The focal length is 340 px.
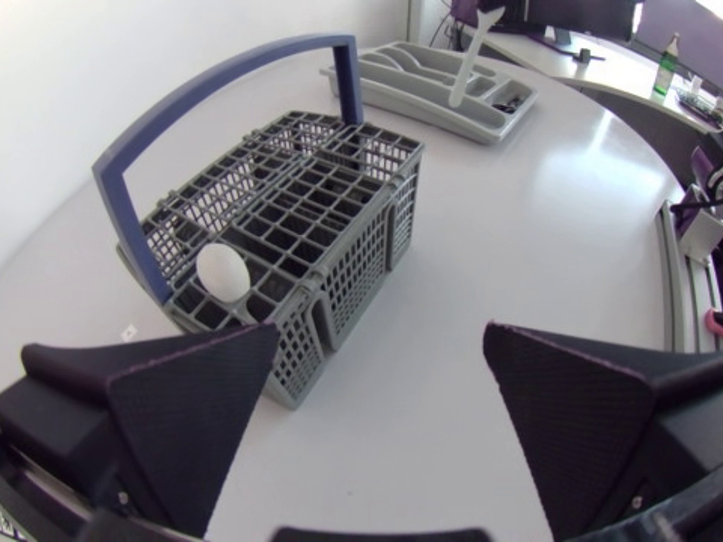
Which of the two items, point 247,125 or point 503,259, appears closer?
point 503,259

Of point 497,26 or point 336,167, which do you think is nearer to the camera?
point 336,167

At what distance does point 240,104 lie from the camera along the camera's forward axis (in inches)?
23.60

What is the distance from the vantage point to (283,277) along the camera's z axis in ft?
0.60

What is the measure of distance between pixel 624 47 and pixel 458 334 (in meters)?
2.11

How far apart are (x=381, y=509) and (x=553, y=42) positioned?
1.57 metres

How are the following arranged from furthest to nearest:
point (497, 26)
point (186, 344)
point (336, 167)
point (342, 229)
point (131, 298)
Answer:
point (497, 26), point (131, 298), point (336, 167), point (342, 229), point (186, 344)

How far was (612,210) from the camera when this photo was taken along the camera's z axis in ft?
1.26

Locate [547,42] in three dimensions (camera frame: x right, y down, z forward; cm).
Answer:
(74.1, -90.7, 99.2)

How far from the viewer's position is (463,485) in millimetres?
209

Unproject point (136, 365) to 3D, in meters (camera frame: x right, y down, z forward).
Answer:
(-0.039, 0.017, 0.048)

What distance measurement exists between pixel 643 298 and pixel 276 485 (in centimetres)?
41.5

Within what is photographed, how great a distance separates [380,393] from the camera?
0.26m

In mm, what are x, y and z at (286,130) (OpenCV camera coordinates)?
(-70, -127, 288)

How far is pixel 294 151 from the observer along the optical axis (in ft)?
0.85

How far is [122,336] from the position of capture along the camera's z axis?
0.29 m

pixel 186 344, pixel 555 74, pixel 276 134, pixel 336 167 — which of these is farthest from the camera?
pixel 555 74

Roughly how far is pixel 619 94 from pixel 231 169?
119.6 centimetres

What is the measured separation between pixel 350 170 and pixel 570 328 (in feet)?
0.82

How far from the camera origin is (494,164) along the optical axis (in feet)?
1.46

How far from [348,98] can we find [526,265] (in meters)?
0.24

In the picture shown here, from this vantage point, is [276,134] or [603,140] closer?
[276,134]

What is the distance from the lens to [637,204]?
1.296 feet
